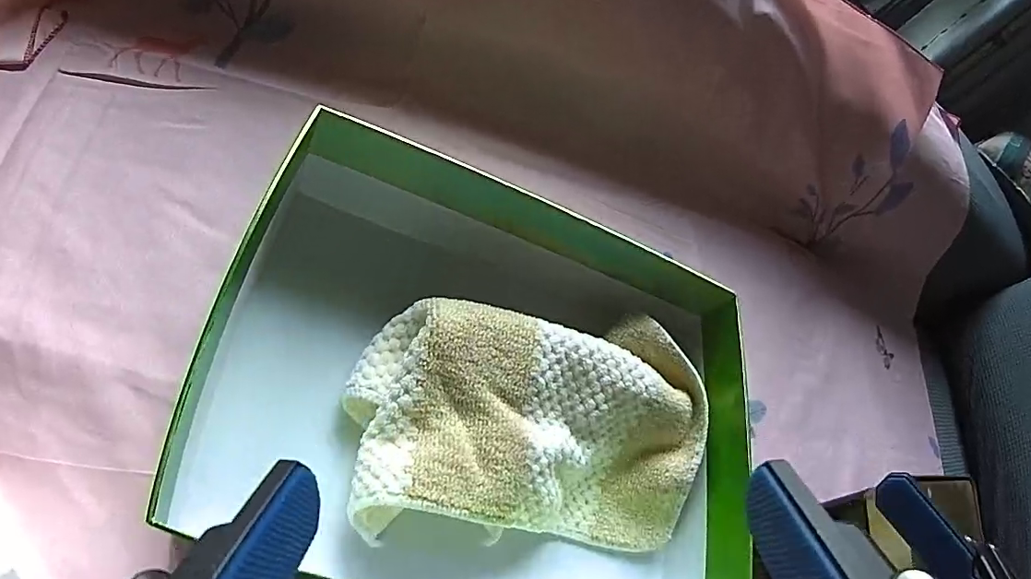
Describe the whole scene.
An open, shallow box with green sides and a pale inside sits on a pink cloth printed with plants and an animal. A crumpled tan and cream textured towel lies in the box. Blue-padded gripper fingers reach in along the bottom of the view, and dark grey upholstery shows on the right.

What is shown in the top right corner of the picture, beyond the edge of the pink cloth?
It is a dark, shadowy area with what looks like dark grey upholstery.

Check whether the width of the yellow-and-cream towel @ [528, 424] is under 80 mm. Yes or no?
No.

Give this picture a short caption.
Striped towel in a green-sided box

